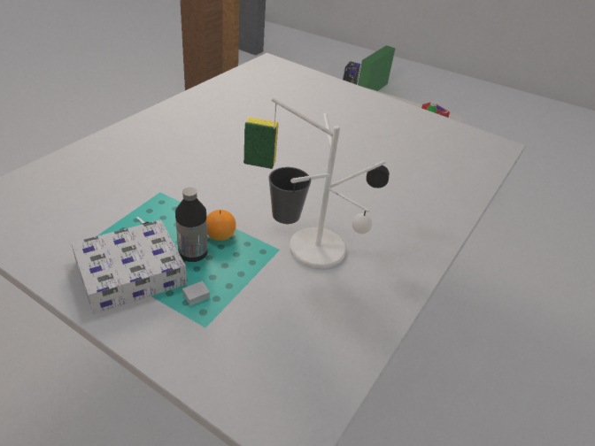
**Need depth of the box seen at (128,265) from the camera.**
41.0 inches

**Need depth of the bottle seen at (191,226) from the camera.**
42.5 inches

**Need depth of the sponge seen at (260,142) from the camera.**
41.8 inches

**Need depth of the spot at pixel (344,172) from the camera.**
58.4 inches

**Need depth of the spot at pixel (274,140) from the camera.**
41.5 inches

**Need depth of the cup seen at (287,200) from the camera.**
37.3 inches

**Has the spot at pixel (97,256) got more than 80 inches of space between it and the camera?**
No

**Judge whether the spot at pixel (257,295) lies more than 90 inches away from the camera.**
No

